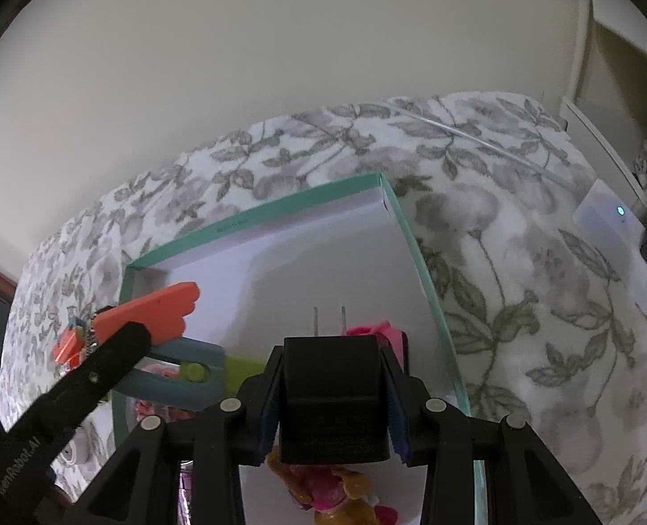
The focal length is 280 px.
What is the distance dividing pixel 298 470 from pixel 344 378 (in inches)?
2.09

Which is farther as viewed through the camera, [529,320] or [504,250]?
[504,250]

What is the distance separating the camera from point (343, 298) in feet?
0.559

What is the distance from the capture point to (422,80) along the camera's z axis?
0.881ft

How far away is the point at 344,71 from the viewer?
0.885 feet

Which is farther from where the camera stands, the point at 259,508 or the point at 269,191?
the point at 269,191

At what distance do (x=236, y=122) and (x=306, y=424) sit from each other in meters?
0.361

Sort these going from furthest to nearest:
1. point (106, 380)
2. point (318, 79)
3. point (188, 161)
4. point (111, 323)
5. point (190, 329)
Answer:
point (188, 161), point (318, 79), point (190, 329), point (111, 323), point (106, 380)

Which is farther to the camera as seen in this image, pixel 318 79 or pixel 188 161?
pixel 188 161

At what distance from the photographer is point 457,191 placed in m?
0.192

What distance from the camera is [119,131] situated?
0.303 meters

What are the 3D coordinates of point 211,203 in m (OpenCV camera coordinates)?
(-0.112, -0.060, 0.254)

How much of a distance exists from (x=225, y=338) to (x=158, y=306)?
0.211 feet

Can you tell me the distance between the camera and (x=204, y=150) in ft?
1.028

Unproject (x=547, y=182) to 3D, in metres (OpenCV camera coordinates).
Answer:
(0.198, -0.076, 0.176)

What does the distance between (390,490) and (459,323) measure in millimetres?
105

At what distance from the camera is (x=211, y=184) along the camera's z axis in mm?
270

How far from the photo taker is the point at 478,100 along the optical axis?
247mm

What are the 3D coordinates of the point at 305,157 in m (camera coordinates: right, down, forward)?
(-0.018, -0.101, 0.250)

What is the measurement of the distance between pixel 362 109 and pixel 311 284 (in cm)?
21.6

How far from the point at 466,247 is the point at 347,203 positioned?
0.295 feet

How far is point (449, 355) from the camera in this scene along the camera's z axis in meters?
0.119

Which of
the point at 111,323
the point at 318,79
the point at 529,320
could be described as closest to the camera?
the point at 111,323
